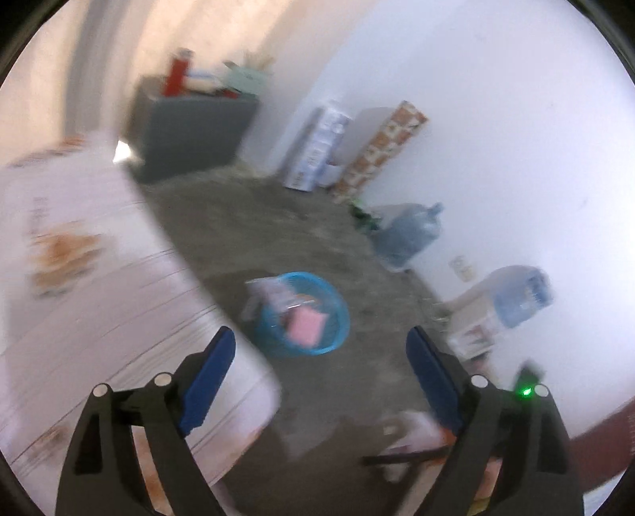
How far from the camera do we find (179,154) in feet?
2.825

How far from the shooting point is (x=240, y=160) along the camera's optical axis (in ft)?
4.189

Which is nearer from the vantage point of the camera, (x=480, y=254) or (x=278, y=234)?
(x=278, y=234)

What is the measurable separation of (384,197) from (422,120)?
1.860 ft

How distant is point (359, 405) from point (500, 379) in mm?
1398

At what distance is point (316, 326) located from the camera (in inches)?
25.84

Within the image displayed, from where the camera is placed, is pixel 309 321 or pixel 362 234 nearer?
pixel 309 321

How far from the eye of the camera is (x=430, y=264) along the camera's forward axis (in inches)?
58.99

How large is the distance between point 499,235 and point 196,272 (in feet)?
5.125

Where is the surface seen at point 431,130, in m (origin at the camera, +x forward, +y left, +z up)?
(1.187, -0.666, 0.752)

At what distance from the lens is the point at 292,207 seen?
1264 mm

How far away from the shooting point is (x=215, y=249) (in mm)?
864

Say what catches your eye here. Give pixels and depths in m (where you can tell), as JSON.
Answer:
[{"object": "white patterned table", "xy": [79, 301]}, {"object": "pink flat packet", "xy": [305, 325], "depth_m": 0.644}, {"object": "blue mesh trash basket", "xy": [338, 318]}, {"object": "clear plastic bag", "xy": [263, 294]}, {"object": "white bag", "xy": [413, 431], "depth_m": 0.775}]

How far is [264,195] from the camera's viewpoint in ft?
3.956

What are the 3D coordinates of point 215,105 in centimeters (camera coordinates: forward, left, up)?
(79.0, 41.1, 62.0)

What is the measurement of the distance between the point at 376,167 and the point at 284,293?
104.2 cm

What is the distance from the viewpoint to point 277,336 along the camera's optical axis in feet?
1.974

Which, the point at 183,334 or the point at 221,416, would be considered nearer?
the point at 221,416
